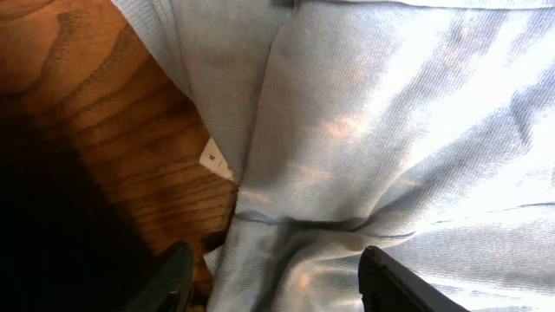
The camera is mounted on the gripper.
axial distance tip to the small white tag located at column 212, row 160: 4 centimetres
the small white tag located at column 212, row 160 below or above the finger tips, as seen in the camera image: Above
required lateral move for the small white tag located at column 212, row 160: Left
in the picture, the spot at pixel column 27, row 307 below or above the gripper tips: Below
